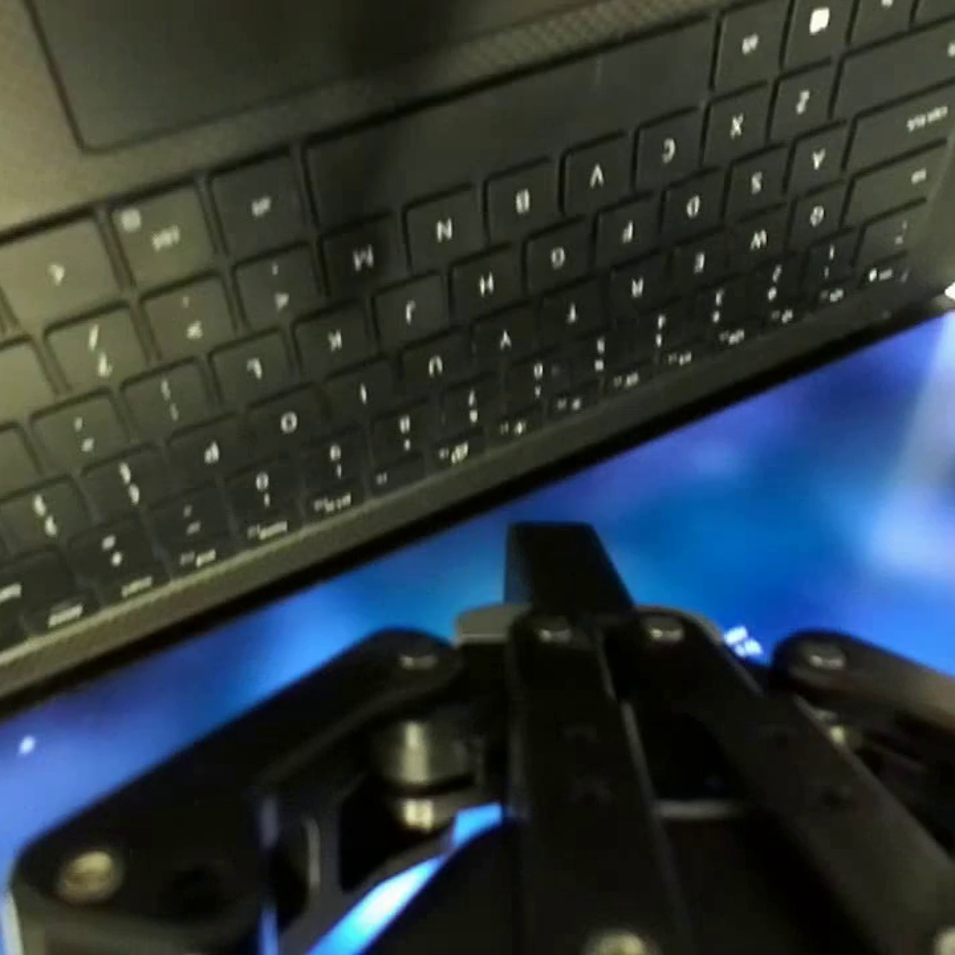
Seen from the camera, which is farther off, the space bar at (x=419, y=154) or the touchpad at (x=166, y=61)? the space bar
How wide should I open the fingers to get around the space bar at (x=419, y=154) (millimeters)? 17 millimeters
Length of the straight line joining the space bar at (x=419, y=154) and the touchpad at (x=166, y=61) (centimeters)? 5.4 centimeters
